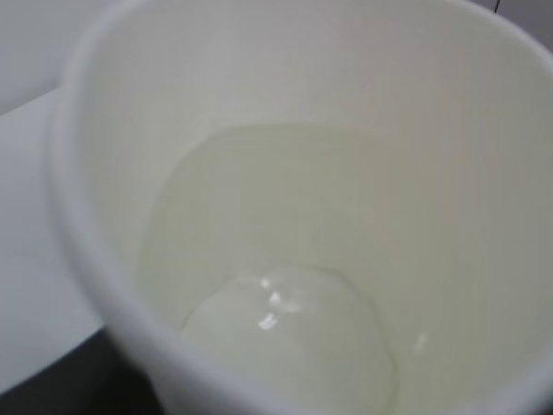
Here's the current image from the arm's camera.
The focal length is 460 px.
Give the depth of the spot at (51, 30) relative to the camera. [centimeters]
From where the picture was taken, the spot at (51, 30) is about 45.9 cm away.
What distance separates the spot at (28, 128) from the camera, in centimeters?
The spot at (28, 128) sits 43.6 cm from the camera.
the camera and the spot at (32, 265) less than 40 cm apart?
Yes.
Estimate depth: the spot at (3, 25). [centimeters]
Seen from the camera, the spot at (3, 25) lies at a depth of 42.0 cm.
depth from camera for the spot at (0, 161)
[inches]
The estimated depth of the spot at (0, 161) from the camera is 15.6 in.
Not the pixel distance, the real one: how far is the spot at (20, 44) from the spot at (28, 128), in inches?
The estimated distance from the spot at (28, 128) to the spot at (20, 44) is 3.2 in.
